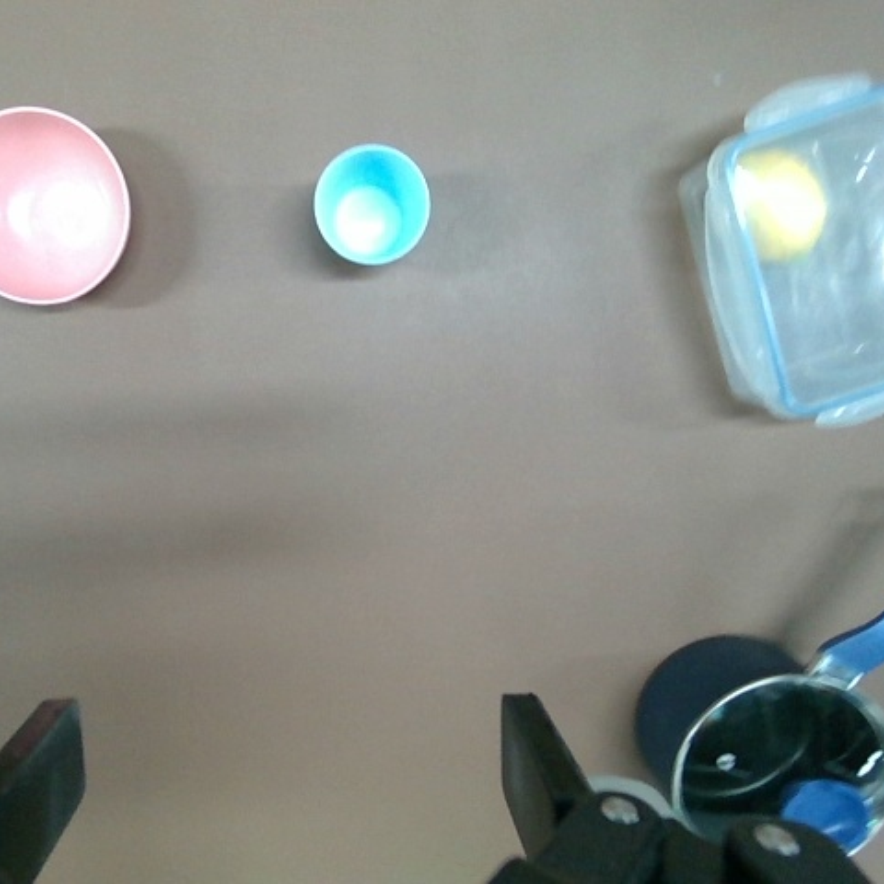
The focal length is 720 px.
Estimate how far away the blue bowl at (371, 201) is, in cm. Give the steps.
Actual size ≈ 8.3 cm
Edge pixels: (330, 162), (413, 246)
Apparent size = √((413 − 330)² + (246 − 162)²) = 118 px
Depth = focal length × actual size / apparent size = 720 × 8.3 / 118 = 50.6 cm
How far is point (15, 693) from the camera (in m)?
0.619
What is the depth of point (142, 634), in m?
0.609
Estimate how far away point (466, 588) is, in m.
0.601
